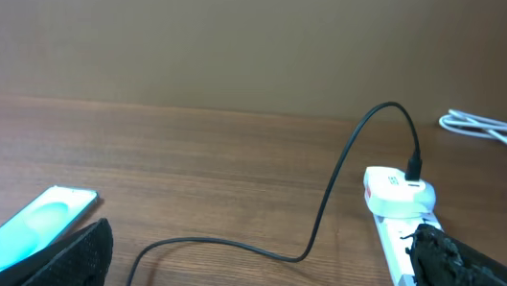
Tell me the sideways distance I'd have to cover to line up with the phone @ <47, 217>. Report lengths in cm.
Answer: left by 24.0 cm
What distance along the pointing axis separates the jaws from the phone @ <47, 217> (cm)?
Answer: 19.4 cm
